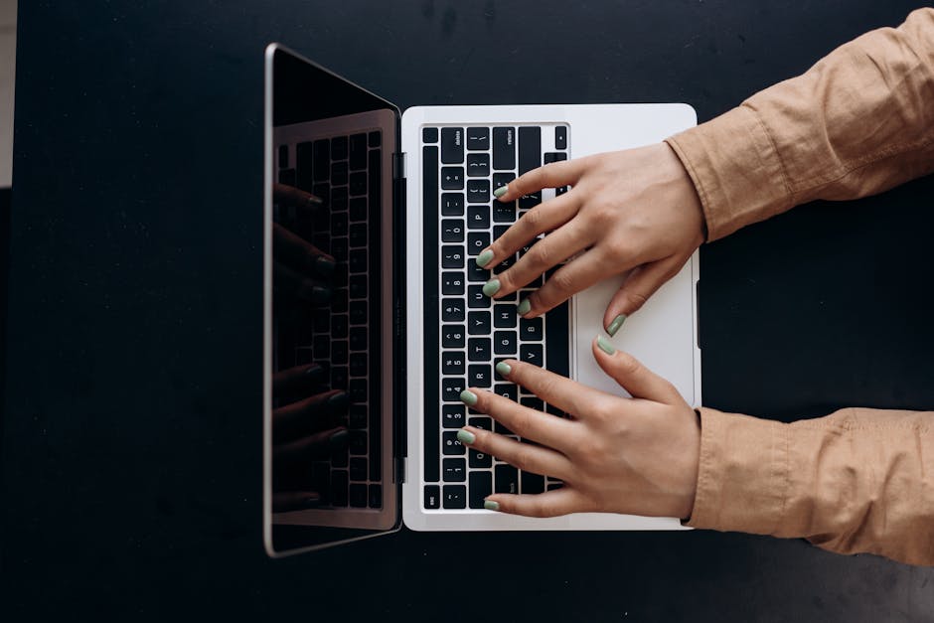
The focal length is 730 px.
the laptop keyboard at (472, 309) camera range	20 inches
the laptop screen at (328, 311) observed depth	18 inches
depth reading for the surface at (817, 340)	22 inches
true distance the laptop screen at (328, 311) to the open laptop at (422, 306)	3 inches
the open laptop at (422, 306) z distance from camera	20 inches
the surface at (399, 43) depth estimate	22 inches
